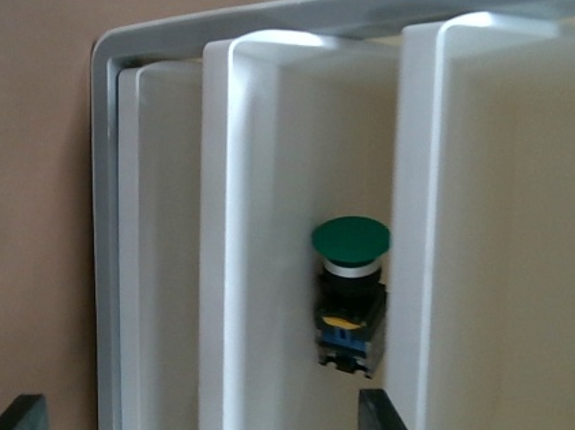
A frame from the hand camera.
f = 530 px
Question: For this image, determine the depth of the column @ x=161, y=280.
Answer: roughly 0.251 metres

Question: Tell me how far into the scene the point at x=421, y=72 sits, measured from the camera.
Answer: roughly 0.165 metres

Question: Need depth of the green-capped button @ x=352, y=294 from the camera.
Answer: roughly 0.265 metres

Question: Order the point at x=517, y=350 and the point at x=315, y=172 by distance to the camera: which is closest?
Answer: the point at x=315, y=172

Question: Measure how far the column @ x=161, y=280 and the green-capped button @ x=352, y=294 are from each other.
Answer: roughly 0.093 metres

Question: i need the depth for the point at x=56, y=316
Answer: roughly 0.235 metres

Question: What's the camera depth reading for the point at x=53, y=267?
Answer: roughly 0.232 metres

